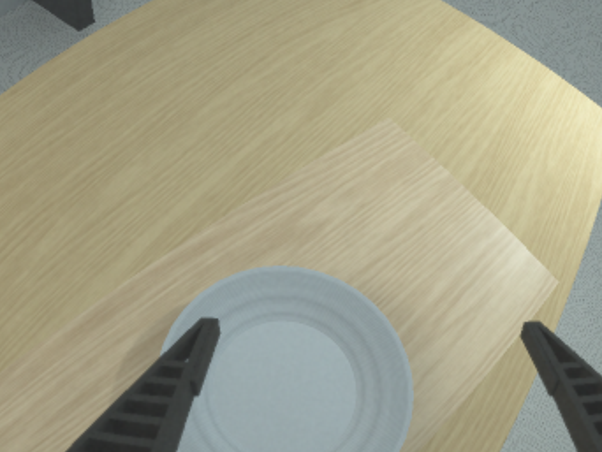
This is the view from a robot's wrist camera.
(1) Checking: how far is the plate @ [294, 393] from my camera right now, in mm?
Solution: 343 mm.
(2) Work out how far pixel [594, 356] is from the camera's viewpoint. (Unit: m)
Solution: 1.119 m.
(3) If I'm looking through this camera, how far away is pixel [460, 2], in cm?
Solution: 197.0 cm.
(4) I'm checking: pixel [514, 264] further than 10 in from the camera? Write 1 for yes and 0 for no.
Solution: 1
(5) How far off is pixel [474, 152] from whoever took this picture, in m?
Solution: 0.510 m.
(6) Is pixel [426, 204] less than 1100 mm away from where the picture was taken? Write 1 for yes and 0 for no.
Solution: 1
